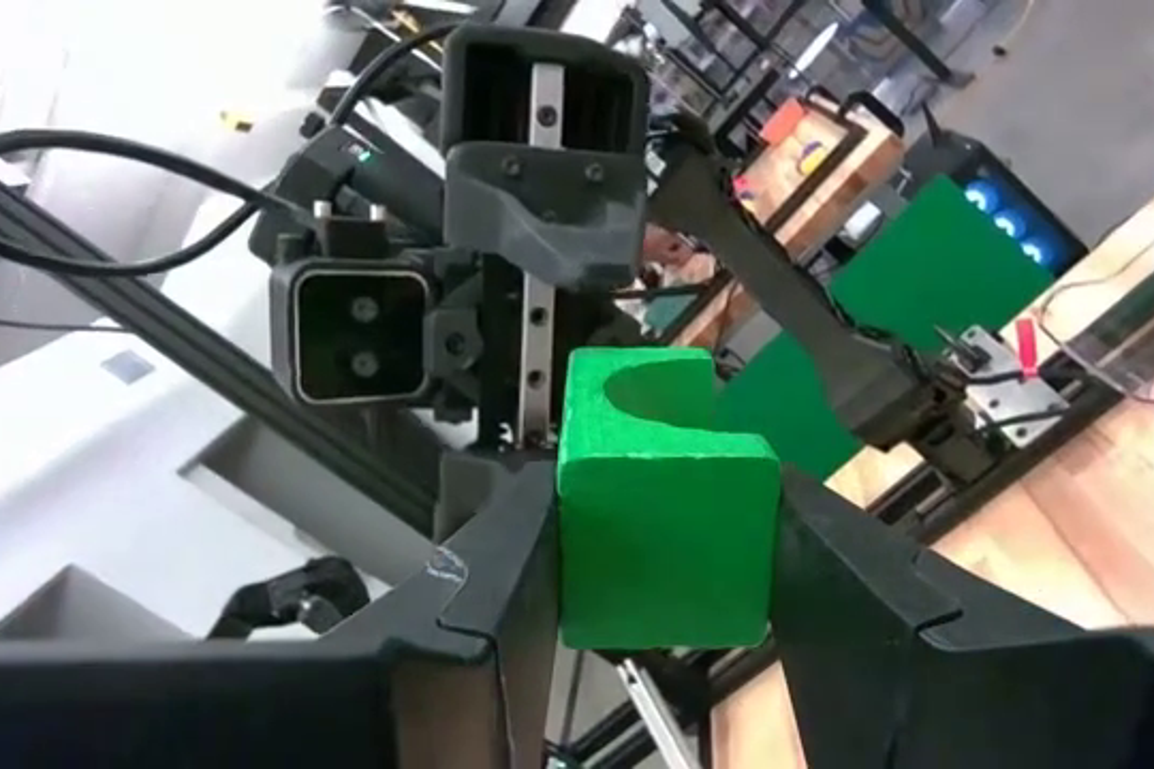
Input: Width of the green block at x=667, y=483 please. I need it in centimetres. Answer in a sentence.
Output: My estimate is 2.9 centimetres.
Input: Find the depth of the green block at x=667, y=483. I need it in centimetres. Tell me briefly.
Output: Estimated at 9.2 centimetres.
